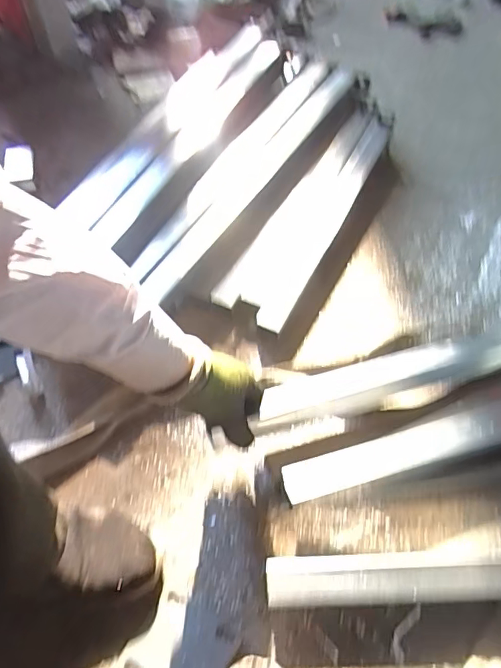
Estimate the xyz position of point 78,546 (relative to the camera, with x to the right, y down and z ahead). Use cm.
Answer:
(-19.8, 24.4, 54.7)

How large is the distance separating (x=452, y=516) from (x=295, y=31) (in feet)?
4.832

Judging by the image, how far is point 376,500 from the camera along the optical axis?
24.87 inches

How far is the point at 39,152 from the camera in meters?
1.167

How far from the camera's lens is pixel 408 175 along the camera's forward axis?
1.089 metres

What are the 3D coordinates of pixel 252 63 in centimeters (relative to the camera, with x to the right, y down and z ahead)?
(0.5, -62.8, 115.4)

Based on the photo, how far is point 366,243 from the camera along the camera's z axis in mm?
912

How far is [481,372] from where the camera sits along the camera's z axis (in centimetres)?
70.8

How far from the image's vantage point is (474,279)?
2.897 ft

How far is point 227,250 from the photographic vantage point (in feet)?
2.723

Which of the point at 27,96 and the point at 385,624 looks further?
the point at 27,96

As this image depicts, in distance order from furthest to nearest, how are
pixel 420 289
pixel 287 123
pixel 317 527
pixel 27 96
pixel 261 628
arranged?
pixel 27 96 > pixel 287 123 > pixel 420 289 > pixel 317 527 > pixel 261 628

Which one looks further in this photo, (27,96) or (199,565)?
(27,96)

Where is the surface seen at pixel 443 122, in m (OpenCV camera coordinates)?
(0.477, -0.522, 1.234)

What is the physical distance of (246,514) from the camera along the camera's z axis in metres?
0.624

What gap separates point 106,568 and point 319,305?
50.1 cm

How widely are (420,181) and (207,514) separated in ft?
2.753

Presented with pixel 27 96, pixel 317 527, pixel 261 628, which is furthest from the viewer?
pixel 27 96

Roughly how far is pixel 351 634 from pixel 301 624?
0.058 m

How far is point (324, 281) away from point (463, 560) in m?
0.470

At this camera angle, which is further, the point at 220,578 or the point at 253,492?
the point at 253,492

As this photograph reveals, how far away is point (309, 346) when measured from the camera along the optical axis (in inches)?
30.35

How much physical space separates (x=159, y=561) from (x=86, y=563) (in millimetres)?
91
